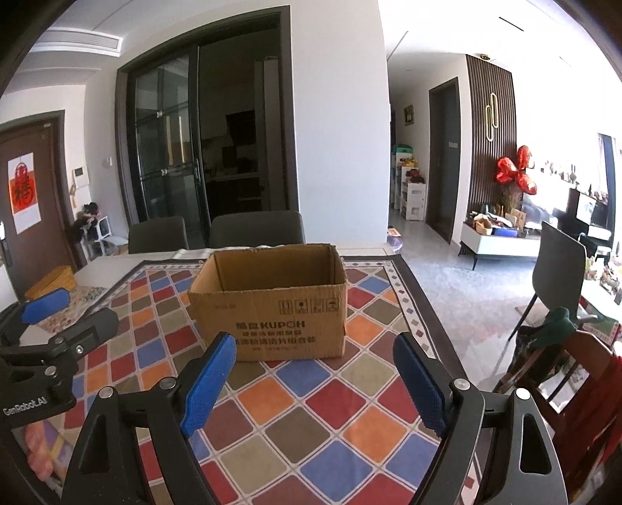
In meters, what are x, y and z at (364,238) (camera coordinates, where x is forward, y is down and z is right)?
(1.618, -0.201, 0.341)

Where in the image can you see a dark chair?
(556,264)

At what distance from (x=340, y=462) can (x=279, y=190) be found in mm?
1656

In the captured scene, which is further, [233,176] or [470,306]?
[233,176]

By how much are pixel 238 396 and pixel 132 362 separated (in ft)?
0.833

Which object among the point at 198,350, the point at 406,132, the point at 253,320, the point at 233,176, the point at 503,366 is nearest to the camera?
the point at 253,320

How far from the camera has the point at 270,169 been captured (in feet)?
5.309

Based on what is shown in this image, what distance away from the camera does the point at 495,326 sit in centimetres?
134.5

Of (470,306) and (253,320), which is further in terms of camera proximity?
(470,306)

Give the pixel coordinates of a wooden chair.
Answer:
(591, 353)

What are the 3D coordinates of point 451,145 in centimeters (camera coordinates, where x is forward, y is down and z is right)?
(248.1, -160.1, 179.6)

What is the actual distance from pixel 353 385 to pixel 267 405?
0.439 feet

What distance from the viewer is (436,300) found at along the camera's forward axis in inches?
66.12

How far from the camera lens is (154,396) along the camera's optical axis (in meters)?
0.063

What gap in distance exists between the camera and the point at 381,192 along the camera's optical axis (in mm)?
1468

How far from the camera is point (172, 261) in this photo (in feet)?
2.547

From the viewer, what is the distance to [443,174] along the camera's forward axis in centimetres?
283.9

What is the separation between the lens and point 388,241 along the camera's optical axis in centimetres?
206.2

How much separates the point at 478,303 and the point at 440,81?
2754mm
